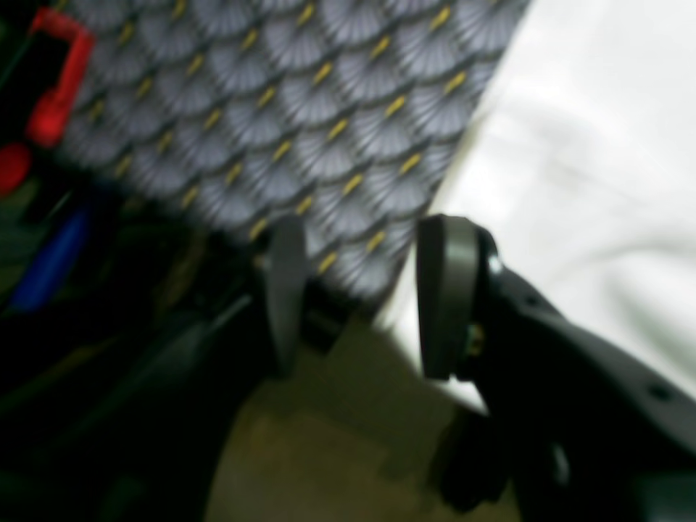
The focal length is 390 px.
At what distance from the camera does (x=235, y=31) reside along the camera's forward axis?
19.0 centimetres

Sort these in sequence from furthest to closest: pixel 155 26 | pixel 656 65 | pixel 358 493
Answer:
pixel 358 493, pixel 155 26, pixel 656 65

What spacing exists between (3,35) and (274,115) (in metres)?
0.15

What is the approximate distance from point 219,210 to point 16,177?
4.60 inches

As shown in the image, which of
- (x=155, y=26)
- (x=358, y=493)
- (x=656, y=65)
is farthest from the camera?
(x=358, y=493)

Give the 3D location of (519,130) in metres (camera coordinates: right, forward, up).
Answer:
(0.078, 0.176, 0.059)

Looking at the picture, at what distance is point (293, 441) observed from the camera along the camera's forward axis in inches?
39.31

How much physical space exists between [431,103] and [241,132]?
0.09 m

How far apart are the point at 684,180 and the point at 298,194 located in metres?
0.17

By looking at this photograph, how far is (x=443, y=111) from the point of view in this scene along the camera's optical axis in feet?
0.59

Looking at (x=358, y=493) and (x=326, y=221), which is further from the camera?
(x=358, y=493)

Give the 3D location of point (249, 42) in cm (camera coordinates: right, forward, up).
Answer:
(-4.7, 19.0, 10.4)

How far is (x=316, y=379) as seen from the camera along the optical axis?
3.214 feet

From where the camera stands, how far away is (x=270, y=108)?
0.19m

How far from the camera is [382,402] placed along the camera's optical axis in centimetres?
95.0

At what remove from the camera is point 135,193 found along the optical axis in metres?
0.21

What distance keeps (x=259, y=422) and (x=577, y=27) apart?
1046 mm

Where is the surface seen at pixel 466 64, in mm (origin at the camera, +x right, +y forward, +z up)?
(54, 176, 88)

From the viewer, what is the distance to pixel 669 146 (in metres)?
0.16

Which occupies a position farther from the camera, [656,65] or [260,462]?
[260,462]

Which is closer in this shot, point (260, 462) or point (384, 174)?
point (384, 174)

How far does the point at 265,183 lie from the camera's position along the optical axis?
19.6cm

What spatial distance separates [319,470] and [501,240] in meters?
0.98
